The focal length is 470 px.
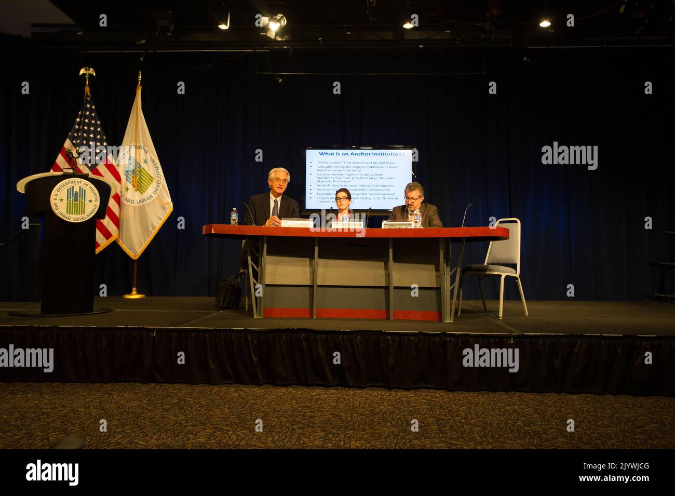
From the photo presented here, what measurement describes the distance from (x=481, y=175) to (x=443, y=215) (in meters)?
0.81

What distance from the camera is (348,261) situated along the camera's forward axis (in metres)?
3.59

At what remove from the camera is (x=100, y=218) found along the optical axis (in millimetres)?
3414

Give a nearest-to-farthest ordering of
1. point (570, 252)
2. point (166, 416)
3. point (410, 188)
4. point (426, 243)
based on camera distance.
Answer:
1. point (166, 416)
2. point (426, 243)
3. point (410, 188)
4. point (570, 252)

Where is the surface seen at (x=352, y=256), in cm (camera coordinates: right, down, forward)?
(12, 7, 359)

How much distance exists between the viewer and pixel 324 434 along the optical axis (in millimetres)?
2008

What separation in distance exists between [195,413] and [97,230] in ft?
14.1

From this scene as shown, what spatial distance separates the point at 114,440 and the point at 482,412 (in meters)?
1.71

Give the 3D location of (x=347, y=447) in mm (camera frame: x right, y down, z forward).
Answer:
(41, 800, 1867)

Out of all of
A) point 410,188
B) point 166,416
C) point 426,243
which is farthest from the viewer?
point 410,188

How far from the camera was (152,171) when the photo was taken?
5.95 metres

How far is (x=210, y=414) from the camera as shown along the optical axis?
2281 mm

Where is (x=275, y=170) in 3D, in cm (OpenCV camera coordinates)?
(-61, -76, 457)

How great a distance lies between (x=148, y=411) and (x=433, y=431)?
54.6 inches

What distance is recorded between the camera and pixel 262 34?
6.47 meters

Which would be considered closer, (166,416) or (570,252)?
(166,416)

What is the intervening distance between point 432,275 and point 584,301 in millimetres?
3747

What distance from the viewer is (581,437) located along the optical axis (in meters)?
2.01

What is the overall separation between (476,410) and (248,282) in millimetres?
2546

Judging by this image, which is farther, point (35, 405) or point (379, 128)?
point (379, 128)

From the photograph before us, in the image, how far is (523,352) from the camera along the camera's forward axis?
2.78 m

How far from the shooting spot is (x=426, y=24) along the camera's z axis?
20.6 ft

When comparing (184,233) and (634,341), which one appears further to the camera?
(184,233)
